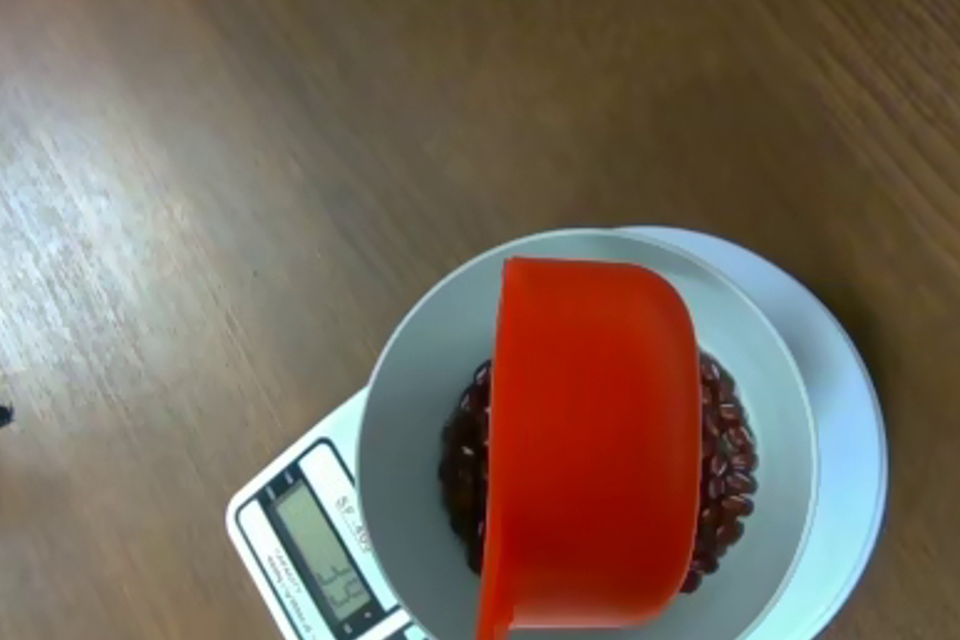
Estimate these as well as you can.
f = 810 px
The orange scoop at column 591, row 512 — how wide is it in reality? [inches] Maybe 1.1 inches.
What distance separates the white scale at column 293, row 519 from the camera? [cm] That's 30.6 centimeters.
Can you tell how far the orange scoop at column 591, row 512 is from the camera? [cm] The depth is 9.8 centimeters.
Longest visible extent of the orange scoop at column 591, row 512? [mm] It's about 49 millimeters long.
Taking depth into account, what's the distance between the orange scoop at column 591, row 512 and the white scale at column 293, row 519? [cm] About 22.7 centimeters apart.
